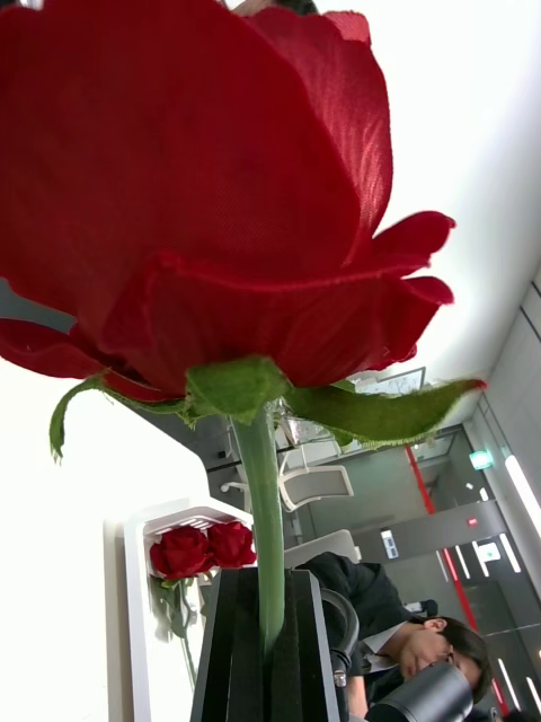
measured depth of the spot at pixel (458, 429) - 5.3 meters.
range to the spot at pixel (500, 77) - 1.9 meters.
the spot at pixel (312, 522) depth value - 4.9 meters.
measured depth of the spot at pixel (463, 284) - 3.1 meters.
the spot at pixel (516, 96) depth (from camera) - 2.0 meters.
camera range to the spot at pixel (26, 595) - 0.4 meters.
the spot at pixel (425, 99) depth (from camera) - 1.9 meters.
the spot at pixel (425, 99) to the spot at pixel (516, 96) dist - 0.5 meters.
